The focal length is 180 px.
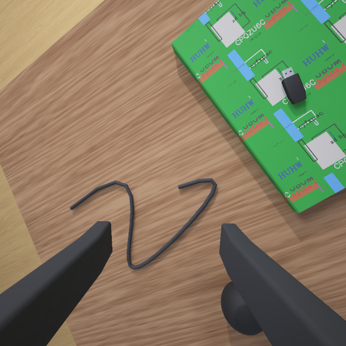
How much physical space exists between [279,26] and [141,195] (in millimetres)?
200

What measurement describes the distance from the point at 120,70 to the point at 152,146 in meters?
0.094

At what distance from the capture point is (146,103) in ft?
0.630

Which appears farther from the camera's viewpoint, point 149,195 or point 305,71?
point 149,195

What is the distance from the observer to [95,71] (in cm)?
20.5

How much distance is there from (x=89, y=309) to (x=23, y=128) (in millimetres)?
249

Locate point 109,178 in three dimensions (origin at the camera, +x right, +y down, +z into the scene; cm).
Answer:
(-7.4, 0.6, 20.7)

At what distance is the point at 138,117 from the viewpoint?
195 millimetres

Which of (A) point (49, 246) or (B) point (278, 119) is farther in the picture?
(A) point (49, 246)

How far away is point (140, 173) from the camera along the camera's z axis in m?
0.197

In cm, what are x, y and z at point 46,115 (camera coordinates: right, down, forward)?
(-16.2, -7.4, 22.5)

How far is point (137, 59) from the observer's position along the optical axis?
0.631 feet

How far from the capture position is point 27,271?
49.96 inches

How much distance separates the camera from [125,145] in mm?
200

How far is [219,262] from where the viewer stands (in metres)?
0.181

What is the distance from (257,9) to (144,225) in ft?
0.751

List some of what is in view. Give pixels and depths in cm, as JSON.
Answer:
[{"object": "book", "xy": [256, 97], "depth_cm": 15.3}, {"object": "plug", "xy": [293, 86], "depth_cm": 14.2}, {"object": "ball", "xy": [238, 311], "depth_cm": 14.2}]

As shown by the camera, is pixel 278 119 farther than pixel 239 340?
No
